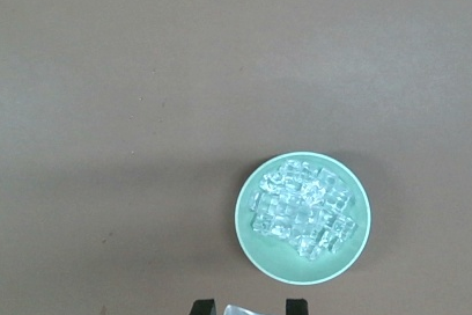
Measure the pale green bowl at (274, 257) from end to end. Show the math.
True size ≈ 13.7 cm
Edges: (235, 218), (370, 218)
Size in the image = 370 - 235 = 135 px
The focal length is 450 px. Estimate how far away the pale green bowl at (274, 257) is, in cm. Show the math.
Distance from the camera = focal length * true size / size in the image = 450 * 13.7 / 135 = 45.7 cm
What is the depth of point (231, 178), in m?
0.497
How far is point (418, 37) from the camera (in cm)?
47.3
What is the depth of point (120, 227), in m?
0.508
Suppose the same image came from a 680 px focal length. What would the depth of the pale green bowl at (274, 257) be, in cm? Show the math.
Distance from the camera = focal length * true size / size in the image = 680 * 13.7 / 135 = 69.0 cm
